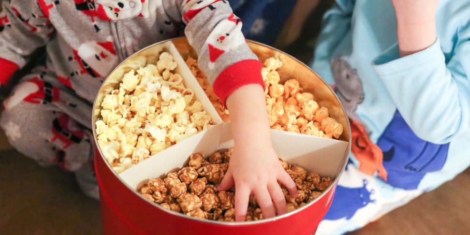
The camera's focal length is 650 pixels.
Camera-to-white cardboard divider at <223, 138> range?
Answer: Approximately 643 mm.
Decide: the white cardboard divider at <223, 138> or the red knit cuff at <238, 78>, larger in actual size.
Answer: The white cardboard divider.
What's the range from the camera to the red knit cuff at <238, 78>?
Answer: Approximately 612 mm.
